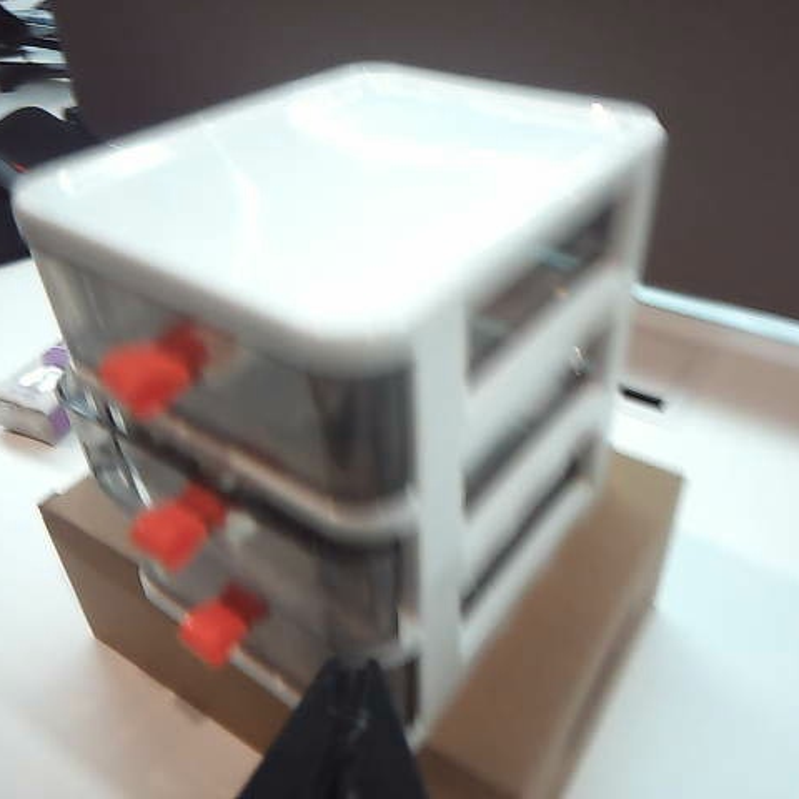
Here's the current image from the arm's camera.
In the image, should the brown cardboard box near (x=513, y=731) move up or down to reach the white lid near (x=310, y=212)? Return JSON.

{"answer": "up"}

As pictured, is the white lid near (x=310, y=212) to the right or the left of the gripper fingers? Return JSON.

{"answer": "left"}

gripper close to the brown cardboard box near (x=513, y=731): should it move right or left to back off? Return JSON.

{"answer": "left"}

